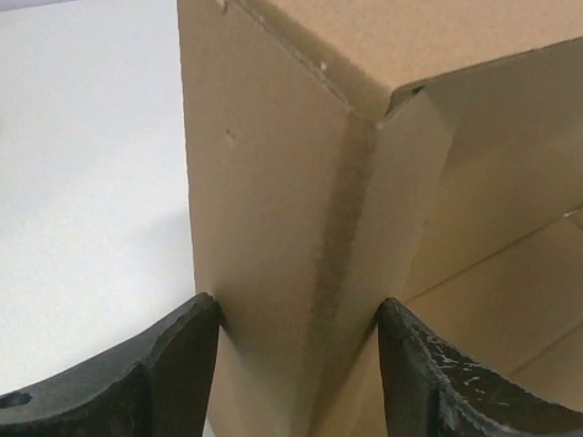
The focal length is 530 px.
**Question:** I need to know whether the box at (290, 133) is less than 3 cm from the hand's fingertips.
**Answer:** No

